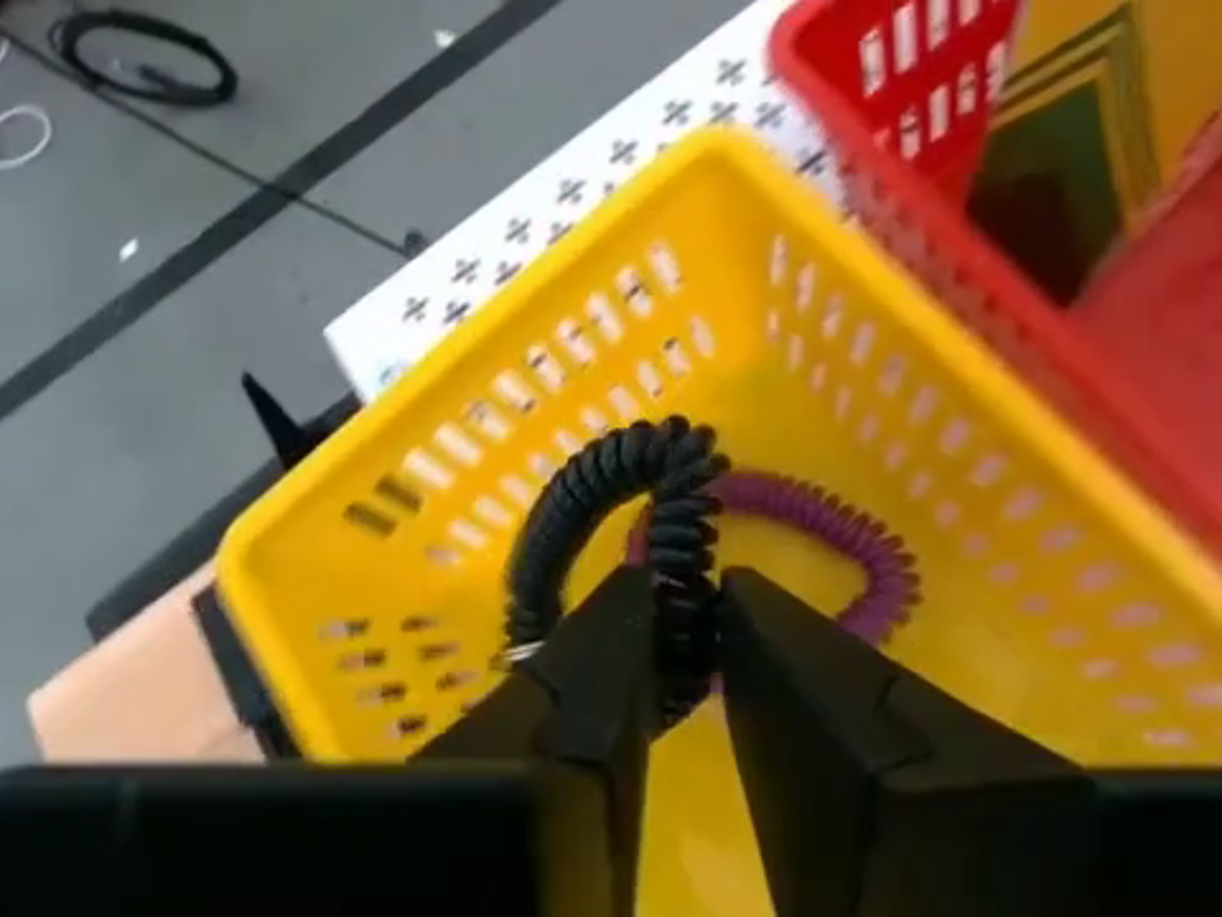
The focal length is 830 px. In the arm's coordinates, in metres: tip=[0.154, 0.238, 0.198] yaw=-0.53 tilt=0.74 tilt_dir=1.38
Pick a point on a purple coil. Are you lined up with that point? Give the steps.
Purple coil: pixel (838, 541)
Spot straight below the gripper: (691, 609)
Error right in the picture ≈ 0.019 m
Error up in the picture ≈ 0.021 m
Picture right, in the arm's axes = (cos(yaw), sin(yaw)) = (cos(-0.53), sin(-0.53)) = (0.863, -0.506)
Picture up, in the arm's axes = (-sin(yaw), cos(yaw)) = (0.506, 0.863)
Move = error right * picture right + error up * picture up = 0.019 * (0.863, -0.506) + 0.021 * (0.506, 0.863) = (0.027, 0.009) m
New position = tip + move = (0.154, 0.238) + (0.027, 0.009) = (0.181, 0.247) m
Length of the move = sqrt(0.027^2 + 0.009^2) = 0.028 m
Lined up (within 0.02 m)? 0.028 >= 0.02, so no
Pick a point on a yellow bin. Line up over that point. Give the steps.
Yellow bin: pixel (367, 548)
Spot straight below the gripper: (691, 609)
Error right in the picture ≈ -0.066 m
Error up in the picture ≈ 0.018 m
Picture right, in the arm's axes = (cos(yaw), sin(yaw)) = (cos(-0.53), sin(-0.53)) = (0.863, -0.506)
Picture up, in the arm's axes = (-sin(yaw), cos(yaw)) = (0.506, 0.863)
Move = error right * picture right + error up * picture up = -0.066 * (0.863, -0.506) + 0.018 * (0.506, 0.863) = (-0.048, 0.049) m
New position = tip + move = (0.154, 0.238) + (-0.048, 0.049) = (0.106, 0.287) m
Length of the move = sqrt((-0.048)^2 + 0.049^2) = 0.069 m
Lined up already (within 0.02 m)? 0.069 >= 0.02, so no
